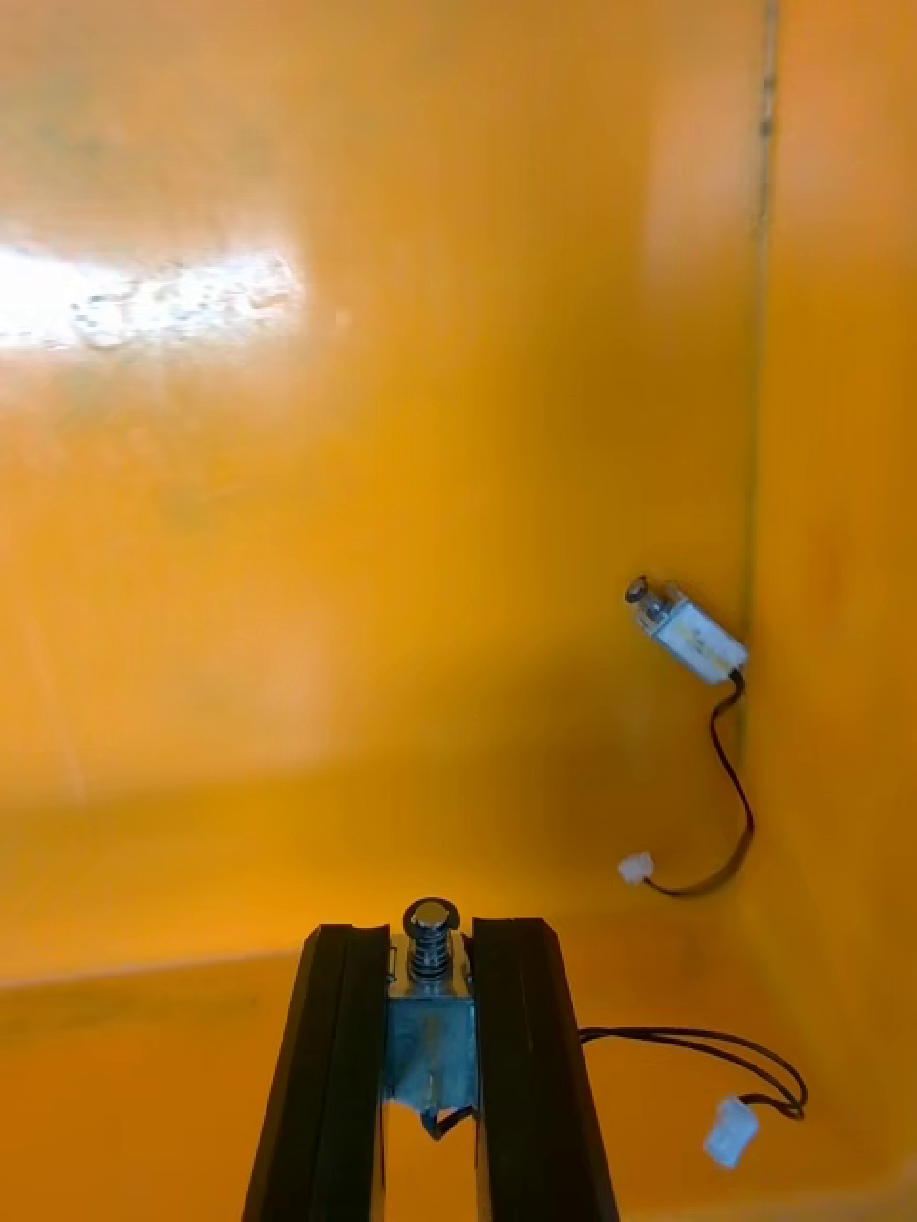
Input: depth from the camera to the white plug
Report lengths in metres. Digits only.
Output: 0.142
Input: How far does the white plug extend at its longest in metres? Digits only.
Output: 0.013
